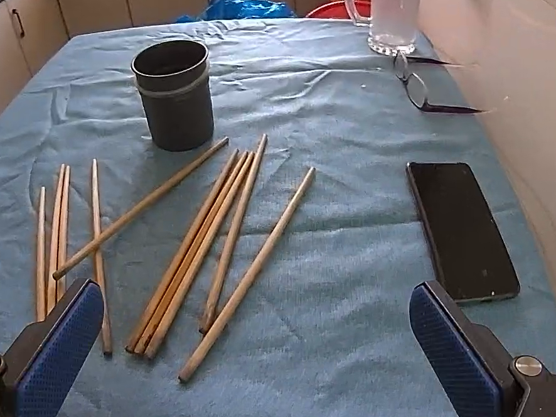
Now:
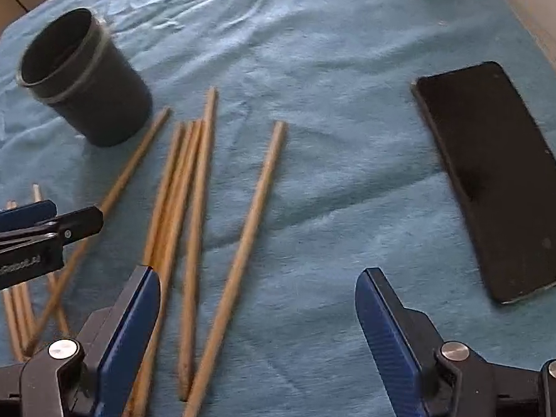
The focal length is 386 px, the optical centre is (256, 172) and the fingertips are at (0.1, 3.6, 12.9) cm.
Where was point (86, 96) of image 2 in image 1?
[176, 105]
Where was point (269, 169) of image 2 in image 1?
[299, 194]
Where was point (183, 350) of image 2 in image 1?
[210, 297]
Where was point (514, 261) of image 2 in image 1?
[461, 278]
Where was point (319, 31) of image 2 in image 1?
[347, 120]
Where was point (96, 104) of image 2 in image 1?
[181, 114]
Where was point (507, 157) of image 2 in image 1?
[463, 219]
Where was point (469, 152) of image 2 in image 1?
[439, 211]
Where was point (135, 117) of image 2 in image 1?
[200, 136]
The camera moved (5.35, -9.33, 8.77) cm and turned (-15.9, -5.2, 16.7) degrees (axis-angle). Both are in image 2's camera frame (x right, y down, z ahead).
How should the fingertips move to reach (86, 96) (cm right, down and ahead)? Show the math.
Match in image 1: (176, 105)
Lens distortion: too large to triangulate
Depth by eye ~ 27.0 cm
Right of the camera ~ -13.0 cm
Down from the camera ~ -5.8 cm
Offset = (right, down, depth) - fingertips = (-13.0, -5.8, 27.0) - (0.1, 3.6, 12.9) = (-13.1, -9.4, 14.1) cm
Is that point where the fingertips would close? no
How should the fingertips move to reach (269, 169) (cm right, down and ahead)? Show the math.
Match in image 1: (299, 194)
Lens distortion: small
With the camera's turn undone = (299, 194) rotated by (15.9, 5.2, -16.7) degrees = (325, 67)
Parallax in y = 67 - 169 = -102 px
Pixels from centre = 67 - 172 = -105 px
Depth = (focal length * move down - pixels from centre * move ahead) / parallax = (386 * (-9.33) - (-105) * 8.77) / (-102) = (-3601.38 - (-920.85)) / (-102) = -2680.53 / (-102) = 26.3 cm
Right of the camera = (x - centre x) * depth / focal length = (269 - 256) * 26.3 / 386 = 0.9 cm
Down from the camera = (y - centre y) * depth / focal length = (169 - 172) * 26.3 / 386 = -0.2 cm
Offset = (right, down, depth) - fingertips = (0.9, -0.2, 26.3) - (0.1, 3.6, 12.9) = (0.8, -3.8, 13.4) cm
Is that point where the fingertips would close? no
